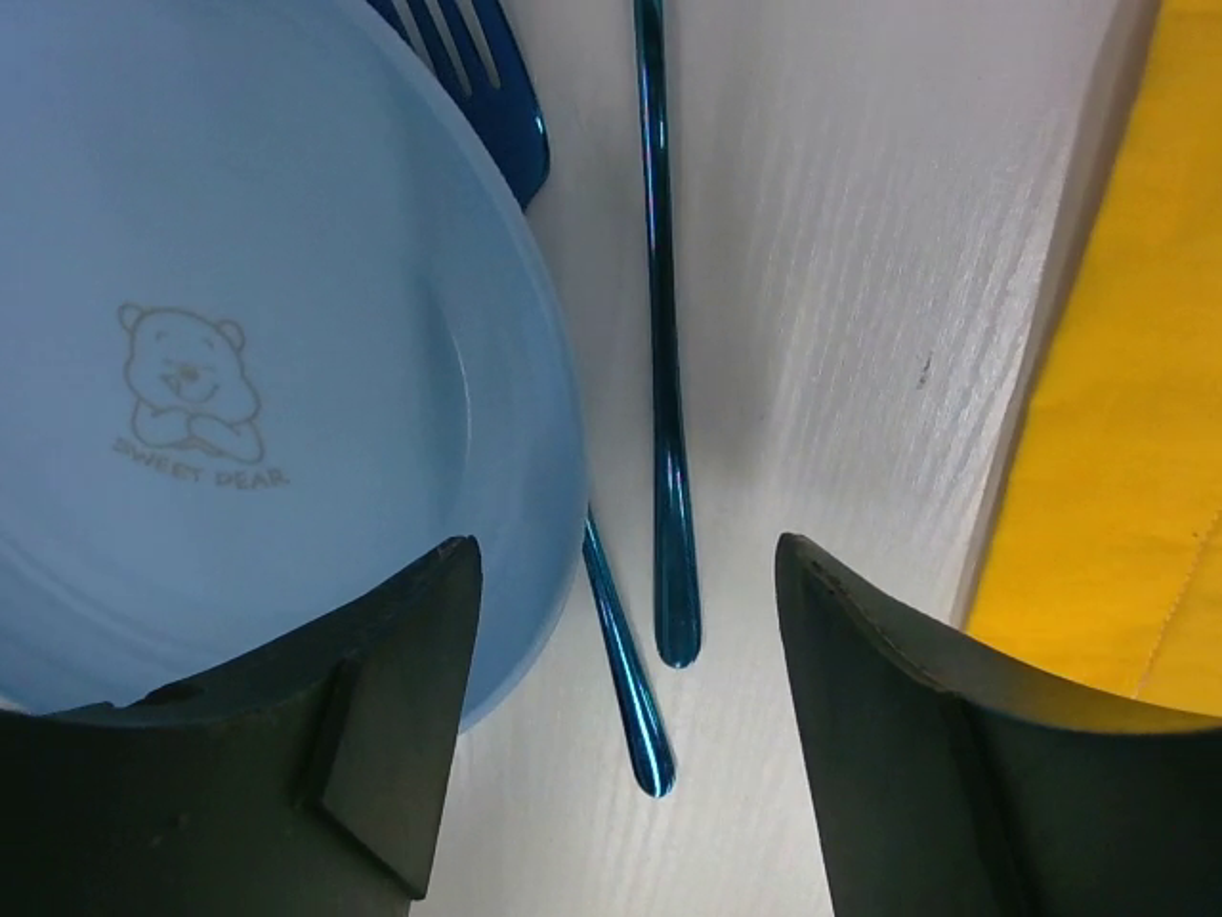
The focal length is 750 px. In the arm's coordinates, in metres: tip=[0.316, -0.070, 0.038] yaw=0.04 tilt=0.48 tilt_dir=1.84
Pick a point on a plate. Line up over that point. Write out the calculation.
Plate: pixel (287, 373)
Spot straight below the gripper: (639, 503)
Offset right in the image ≈ -0.082 m
Offset up in the image ≈ 0.028 m
Image right, in the arm's axes = (cos(yaw), sin(yaw)) = (cos(0.04), sin(0.04)) = (0.999, 0.040)
Image up, in the arm's axes = (-sin(yaw), cos(yaw)) = (-0.040, 0.999)
Move = offset right × image right + offset up × image up = -0.082 × (0.999, 0.040) + 0.028 × (-0.040, 0.999) = (-0.083, 0.025) m
Goal = tip + move = (0.316, -0.070) + (-0.083, 0.025) = (0.233, -0.045) m
Length of the move = √((-0.083)² + 0.025²) = 0.087 m
Lined up already (within 0.02 m)? 0.087 ≥ 0.02, so no
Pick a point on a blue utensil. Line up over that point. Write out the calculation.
Blue utensil: pixel (499, 104)
Spot straight below the gripper: (639, 503)
Offset right in the image ≈ -0.026 m
Offset up in the image ≈ 0.083 m
Image right, in the arm's axes = (cos(yaw), sin(yaw)) = (cos(0.04), sin(0.04)) = (0.999, 0.040)
Image up, in the arm's axes = (-sin(yaw), cos(yaw)) = (-0.040, 0.999)
Move = offset right × image right + offset up × image up = -0.026 × (0.999, 0.040) + 0.083 × (-0.040, 0.999) = (-0.029, 0.082) m
Goal = tip + move = (0.316, -0.070) + (-0.029, 0.082) = (0.287, 0.012) m
Length of the move = √((-0.029)² + 0.082²) = 0.087 m
Lined up already (within 0.02 m)? 0.087 ≥ 0.02, so no
